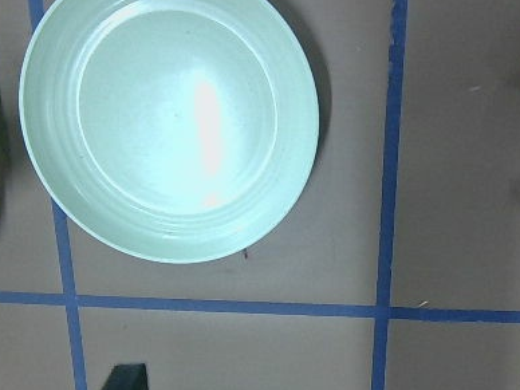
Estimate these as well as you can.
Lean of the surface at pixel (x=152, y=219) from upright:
67 deg
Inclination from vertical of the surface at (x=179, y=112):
90 deg
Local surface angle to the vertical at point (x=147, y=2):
69 deg
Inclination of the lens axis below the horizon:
71 deg
